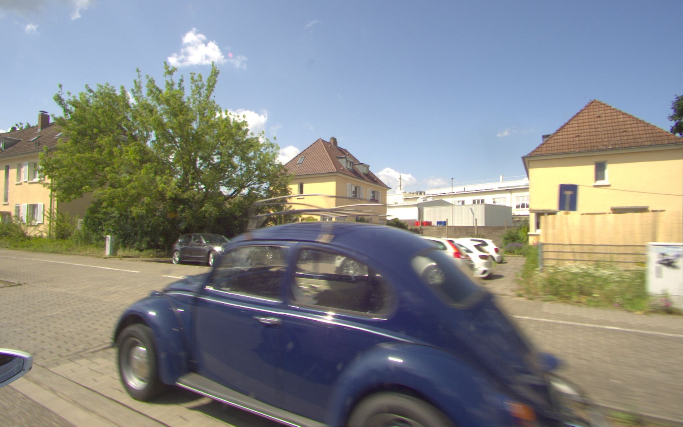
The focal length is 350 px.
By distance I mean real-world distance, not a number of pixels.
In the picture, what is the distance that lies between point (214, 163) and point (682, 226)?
17.6 m

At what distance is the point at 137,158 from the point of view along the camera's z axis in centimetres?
1736

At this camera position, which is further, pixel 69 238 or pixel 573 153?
pixel 573 153

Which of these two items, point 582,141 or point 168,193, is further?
point 582,141

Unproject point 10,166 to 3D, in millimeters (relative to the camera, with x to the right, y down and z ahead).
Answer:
(-25266, -3910, 26599)

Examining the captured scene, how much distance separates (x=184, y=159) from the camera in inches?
719

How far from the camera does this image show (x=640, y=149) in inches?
792

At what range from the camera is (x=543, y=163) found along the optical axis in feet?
74.6

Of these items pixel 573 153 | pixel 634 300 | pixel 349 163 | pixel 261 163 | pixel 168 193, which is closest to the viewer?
pixel 634 300

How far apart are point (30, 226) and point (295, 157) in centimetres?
2073

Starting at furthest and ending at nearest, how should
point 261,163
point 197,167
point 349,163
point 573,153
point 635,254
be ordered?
point 349,163 > point 573,153 > point 261,163 > point 197,167 > point 635,254

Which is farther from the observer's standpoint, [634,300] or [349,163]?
[349,163]

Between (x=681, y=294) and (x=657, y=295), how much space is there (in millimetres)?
305

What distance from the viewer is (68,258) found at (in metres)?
14.4

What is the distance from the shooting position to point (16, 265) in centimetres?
1166

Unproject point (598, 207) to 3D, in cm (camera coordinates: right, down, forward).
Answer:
(1556, -72, 2116)

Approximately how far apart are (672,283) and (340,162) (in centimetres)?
2957

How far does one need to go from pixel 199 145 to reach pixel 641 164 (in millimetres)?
24535

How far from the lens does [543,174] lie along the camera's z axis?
894 inches

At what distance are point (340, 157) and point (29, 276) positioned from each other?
27.0 meters

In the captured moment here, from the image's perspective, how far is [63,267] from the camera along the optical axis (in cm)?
1140

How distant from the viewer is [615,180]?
20.8 metres

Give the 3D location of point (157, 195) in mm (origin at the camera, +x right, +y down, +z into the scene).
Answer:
(-7946, -1010, 15044)
